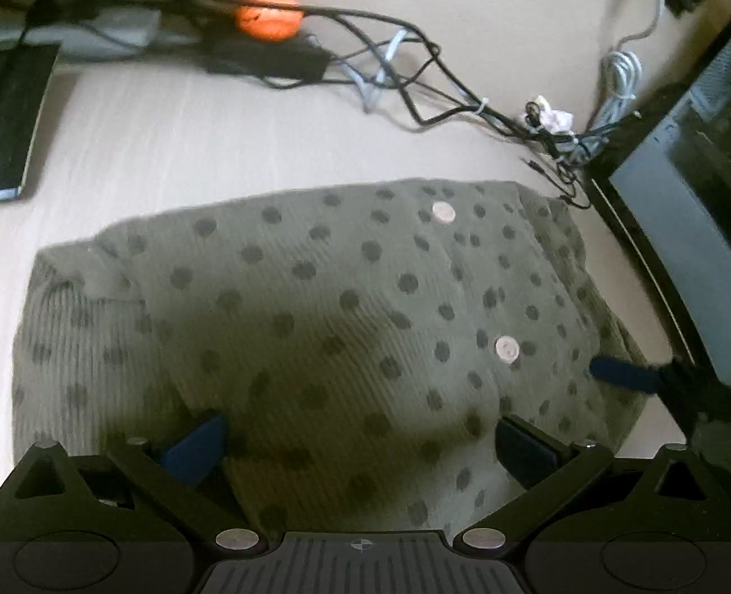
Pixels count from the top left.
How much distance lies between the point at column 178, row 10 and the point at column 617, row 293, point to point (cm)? Approx. 49.8 cm
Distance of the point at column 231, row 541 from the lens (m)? Approx. 0.059 m
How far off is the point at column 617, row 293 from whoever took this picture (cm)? Approx. 37.6 cm
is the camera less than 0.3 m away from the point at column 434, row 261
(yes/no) Yes
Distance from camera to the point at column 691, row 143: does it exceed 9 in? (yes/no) Yes
